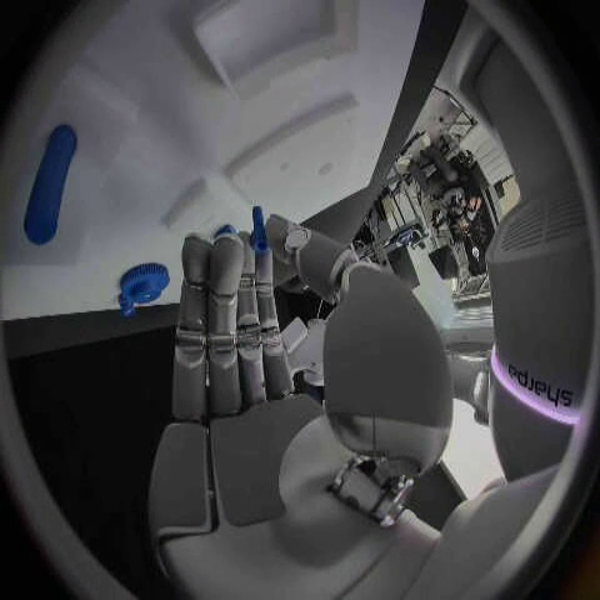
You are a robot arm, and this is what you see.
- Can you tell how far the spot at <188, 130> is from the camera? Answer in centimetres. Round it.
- 6 centimetres
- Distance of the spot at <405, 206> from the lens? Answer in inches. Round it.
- 88 inches
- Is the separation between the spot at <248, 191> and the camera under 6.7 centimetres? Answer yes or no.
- No
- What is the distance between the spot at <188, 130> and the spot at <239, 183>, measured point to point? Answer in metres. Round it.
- 0.06 metres
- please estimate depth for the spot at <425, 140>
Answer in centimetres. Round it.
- 120 centimetres
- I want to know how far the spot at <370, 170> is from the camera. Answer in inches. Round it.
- 8 inches
